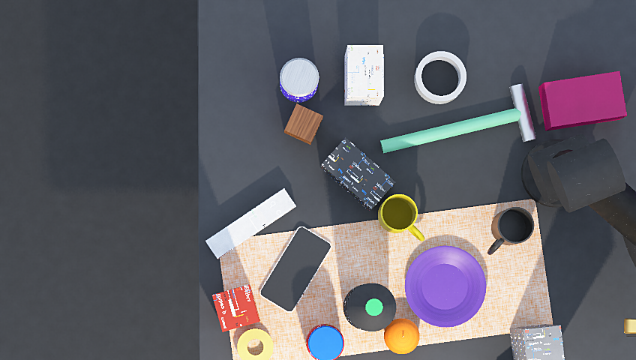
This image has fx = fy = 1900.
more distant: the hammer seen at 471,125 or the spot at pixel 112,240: The spot at pixel 112,240.
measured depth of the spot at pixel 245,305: 3.46 m.
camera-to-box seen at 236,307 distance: 3.46 m.
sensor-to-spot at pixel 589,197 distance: 3.34 m.
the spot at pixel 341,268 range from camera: 3.67 m.
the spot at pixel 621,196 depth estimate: 3.40 m.
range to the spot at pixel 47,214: 4.42 m.
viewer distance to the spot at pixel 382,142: 3.67 m.
